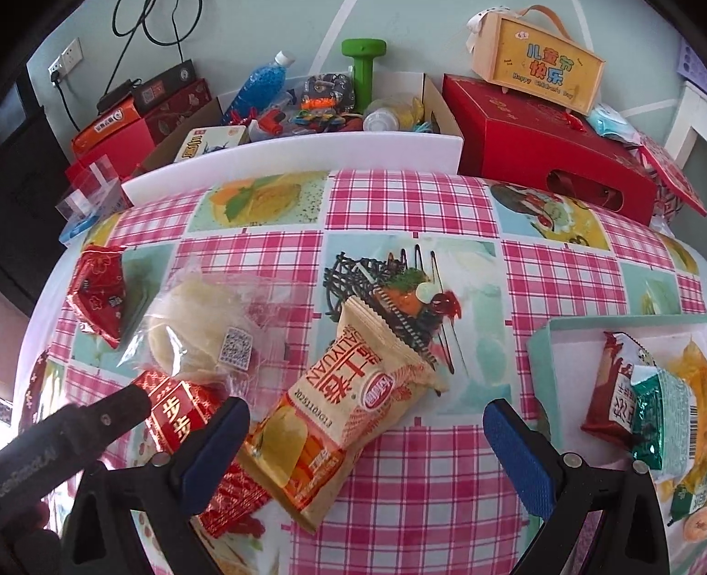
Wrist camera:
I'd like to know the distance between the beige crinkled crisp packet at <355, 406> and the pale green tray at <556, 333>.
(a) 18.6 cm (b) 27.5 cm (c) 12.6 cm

(c)

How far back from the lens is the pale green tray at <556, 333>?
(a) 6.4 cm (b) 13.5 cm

(b)

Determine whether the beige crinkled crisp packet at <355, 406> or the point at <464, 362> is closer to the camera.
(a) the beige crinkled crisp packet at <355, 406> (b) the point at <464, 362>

(a)

